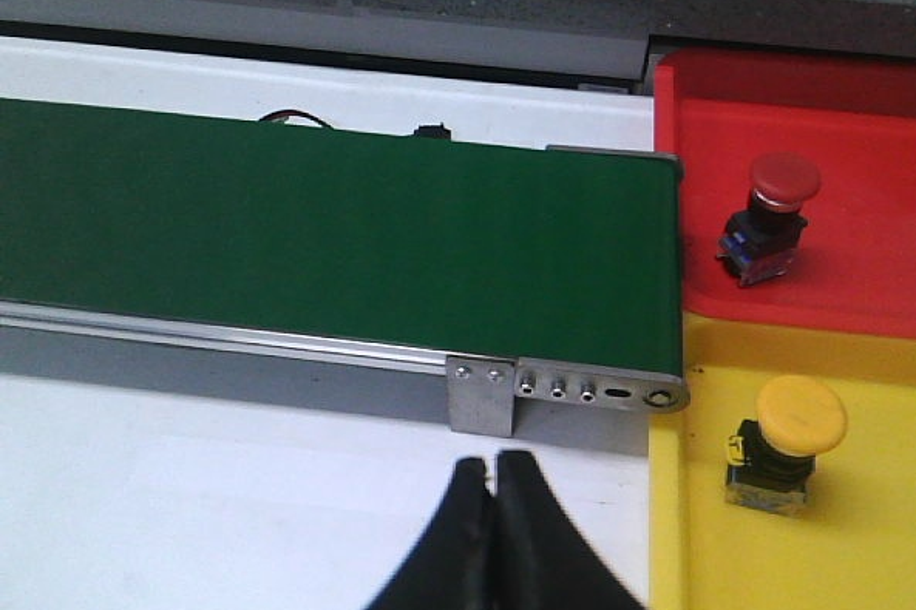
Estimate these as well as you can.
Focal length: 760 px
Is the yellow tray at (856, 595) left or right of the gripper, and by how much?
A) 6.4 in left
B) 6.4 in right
B)
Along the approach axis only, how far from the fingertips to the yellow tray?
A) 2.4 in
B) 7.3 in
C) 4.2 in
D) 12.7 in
B)
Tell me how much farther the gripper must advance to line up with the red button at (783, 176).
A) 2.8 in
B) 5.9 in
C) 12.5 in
C)
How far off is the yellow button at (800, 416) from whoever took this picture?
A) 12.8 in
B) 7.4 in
A)
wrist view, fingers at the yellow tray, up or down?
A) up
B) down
B)
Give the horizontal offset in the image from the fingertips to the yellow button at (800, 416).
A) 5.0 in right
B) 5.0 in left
A)
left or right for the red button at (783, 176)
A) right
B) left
A)
